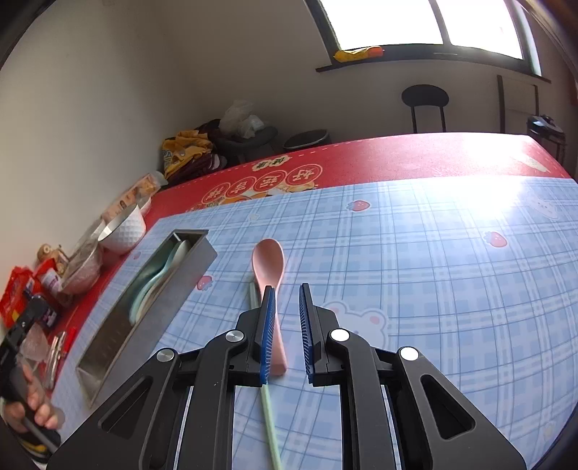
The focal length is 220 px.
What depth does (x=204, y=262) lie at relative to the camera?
284mm

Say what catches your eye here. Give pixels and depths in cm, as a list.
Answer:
- blue-and-white plaid mat (415,260): 18.7 cm
- pink spoon (269,267): 23.5 cm
- pale green chopstick (270,426): 11.9 cm

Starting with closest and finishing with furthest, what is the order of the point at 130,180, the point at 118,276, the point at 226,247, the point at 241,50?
1. the point at 226,247
2. the point at 118,276
3. the point at 130,180
4. the point at 241,50

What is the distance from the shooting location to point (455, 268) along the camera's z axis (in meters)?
0.161

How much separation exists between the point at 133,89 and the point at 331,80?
1.007 m

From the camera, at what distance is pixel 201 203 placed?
48.1 cm

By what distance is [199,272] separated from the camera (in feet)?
0.913

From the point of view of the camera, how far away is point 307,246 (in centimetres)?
25.6

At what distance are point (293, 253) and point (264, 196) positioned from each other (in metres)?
0.169

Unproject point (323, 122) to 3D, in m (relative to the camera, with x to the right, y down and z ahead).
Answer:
(0.208, -0.631, 1.063)

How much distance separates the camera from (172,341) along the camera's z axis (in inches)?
8.43

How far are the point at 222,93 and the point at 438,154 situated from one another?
122.2 centimetres

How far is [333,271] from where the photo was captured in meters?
0.216

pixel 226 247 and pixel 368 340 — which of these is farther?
pixel 226 247

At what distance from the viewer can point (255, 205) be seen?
37.4 centimetres

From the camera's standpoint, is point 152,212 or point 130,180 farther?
point 130,180

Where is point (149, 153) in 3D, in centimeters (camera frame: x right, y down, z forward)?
(-66.2, -42.4, 88.2)

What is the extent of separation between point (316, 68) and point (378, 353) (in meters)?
1.211
